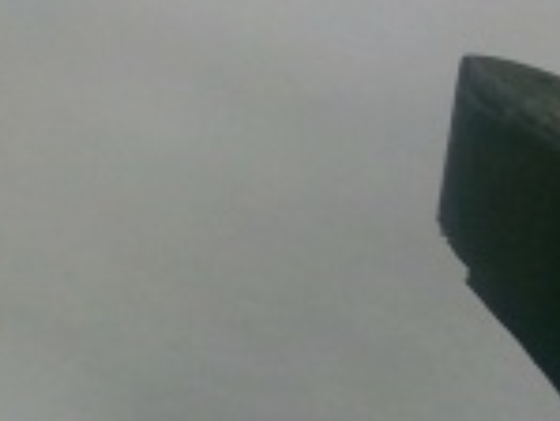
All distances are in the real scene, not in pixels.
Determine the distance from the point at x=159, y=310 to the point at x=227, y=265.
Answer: ~0.7 inches
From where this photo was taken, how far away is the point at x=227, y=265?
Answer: ~7.3 inches
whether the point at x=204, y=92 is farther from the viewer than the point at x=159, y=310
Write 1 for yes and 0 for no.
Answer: 1
